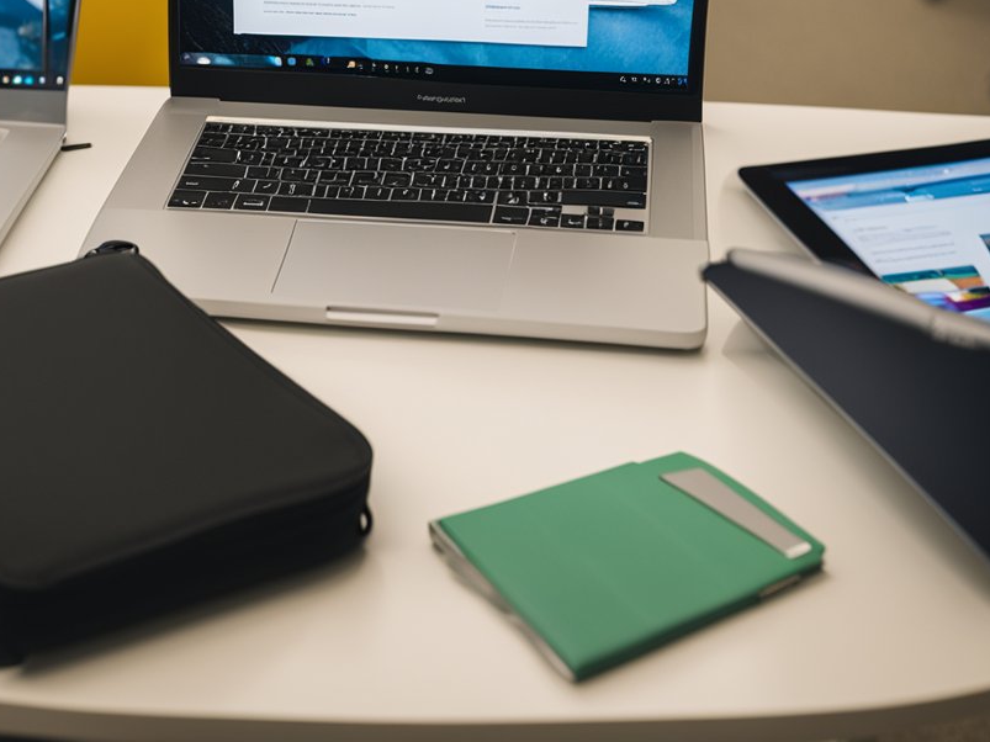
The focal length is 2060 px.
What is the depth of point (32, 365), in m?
1.029
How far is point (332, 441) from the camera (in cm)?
99.1
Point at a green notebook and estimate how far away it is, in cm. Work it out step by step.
Pixel: (626, 557)
Opposite edges: (455, 570), (821, 542)
Span in the image = sqrt((821 - 455)**2 + (570 - 542)**2) = 367 px
True span ~ 17.3 cm
Distance = focal length * true span / span in the image = 2060 * 17.3 / 367 = 97.1 cm
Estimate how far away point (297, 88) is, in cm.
130.7
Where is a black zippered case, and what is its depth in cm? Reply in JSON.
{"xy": [81, 450], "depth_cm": 97.8}
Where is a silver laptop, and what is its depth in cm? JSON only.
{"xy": [434, 57], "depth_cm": 128.7}
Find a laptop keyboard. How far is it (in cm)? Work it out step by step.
Pixel: (421, 178)
Opposite edges: (186, 164), (645, 186)
Span in the image = sqrt((645 - 186)**2 + (186 - 164)**2) = 460 px
True span ~ 27.6 cm
Distance = focal length * true span / span in the image = 2060 * 27.6 / 460 = 123.6 cm
